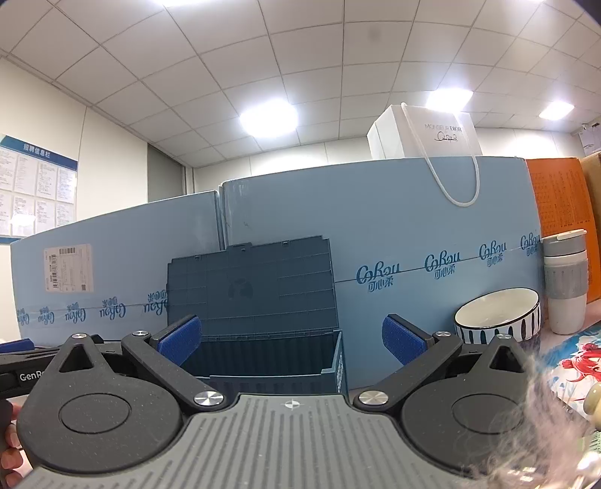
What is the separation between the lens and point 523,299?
9.08 inches

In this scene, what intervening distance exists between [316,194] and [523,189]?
1.071ft

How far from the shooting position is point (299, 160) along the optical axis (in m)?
4.057

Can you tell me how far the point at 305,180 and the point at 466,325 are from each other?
0.255 m

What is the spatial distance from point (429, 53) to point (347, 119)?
153.5cm

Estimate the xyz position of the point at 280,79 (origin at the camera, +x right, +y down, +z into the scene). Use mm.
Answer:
(-100, -1664, 2372)

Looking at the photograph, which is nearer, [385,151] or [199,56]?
[385,151]

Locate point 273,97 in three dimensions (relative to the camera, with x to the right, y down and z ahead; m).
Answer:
(-0.186, -1.639, 2.693)

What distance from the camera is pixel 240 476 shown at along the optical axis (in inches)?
1.37

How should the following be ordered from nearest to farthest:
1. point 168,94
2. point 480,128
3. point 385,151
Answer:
point 385,151 → point 168,94 → point 480,128

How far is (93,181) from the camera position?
2131 millimetres

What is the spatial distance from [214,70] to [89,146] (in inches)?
54.89

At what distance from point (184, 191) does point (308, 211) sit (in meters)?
4.143

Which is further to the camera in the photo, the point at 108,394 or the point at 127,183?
the point at 127,183

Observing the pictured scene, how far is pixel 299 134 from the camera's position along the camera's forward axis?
369.5 centimetres

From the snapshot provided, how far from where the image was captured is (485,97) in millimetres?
2641

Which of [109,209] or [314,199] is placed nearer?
[314,199]

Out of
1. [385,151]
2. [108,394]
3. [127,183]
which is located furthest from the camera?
[127,183]

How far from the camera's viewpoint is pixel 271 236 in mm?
321

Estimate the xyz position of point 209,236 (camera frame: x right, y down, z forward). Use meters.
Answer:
(-0.105, -0.018, 0.349)

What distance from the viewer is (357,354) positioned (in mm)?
309

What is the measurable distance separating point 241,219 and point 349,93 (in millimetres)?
3057

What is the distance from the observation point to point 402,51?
1962 mm
